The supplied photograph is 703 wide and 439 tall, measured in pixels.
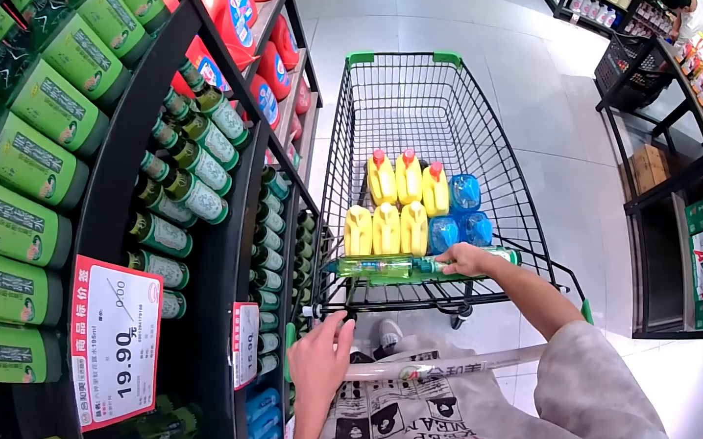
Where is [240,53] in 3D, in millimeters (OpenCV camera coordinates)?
(-277, -420, 635)

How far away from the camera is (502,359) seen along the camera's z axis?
0.373 metres

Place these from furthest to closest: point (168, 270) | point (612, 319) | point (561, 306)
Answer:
point (612, 319)
point (168, 270)
point (561, 306)

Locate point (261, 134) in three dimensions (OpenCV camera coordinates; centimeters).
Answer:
(-16.5, -15.8, 52.3)

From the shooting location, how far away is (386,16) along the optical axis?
199.7 centimetres

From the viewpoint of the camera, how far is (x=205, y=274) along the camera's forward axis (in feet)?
1.511

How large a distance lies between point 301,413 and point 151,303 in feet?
0.807

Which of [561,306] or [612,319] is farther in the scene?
[612,319]

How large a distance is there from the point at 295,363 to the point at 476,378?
0.264m

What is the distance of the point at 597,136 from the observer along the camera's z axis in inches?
61.22

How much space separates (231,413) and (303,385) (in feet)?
0.504

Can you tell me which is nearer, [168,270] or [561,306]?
[561,306]

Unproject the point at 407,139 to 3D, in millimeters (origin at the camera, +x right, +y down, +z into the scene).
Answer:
(196, -284, 1028)

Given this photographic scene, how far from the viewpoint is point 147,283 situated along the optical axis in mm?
230

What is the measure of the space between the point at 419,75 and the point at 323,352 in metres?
0.888

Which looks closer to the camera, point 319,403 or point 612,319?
point 319,403

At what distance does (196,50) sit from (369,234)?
2.017 ft

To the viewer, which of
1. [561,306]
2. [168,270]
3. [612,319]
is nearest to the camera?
[561,306]

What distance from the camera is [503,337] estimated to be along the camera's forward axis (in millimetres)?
1210

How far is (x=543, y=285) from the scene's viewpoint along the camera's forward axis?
13.97 inches

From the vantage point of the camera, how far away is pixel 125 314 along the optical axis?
7.79 inches

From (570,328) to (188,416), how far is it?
1.822 feet

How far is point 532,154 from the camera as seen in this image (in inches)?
57.27
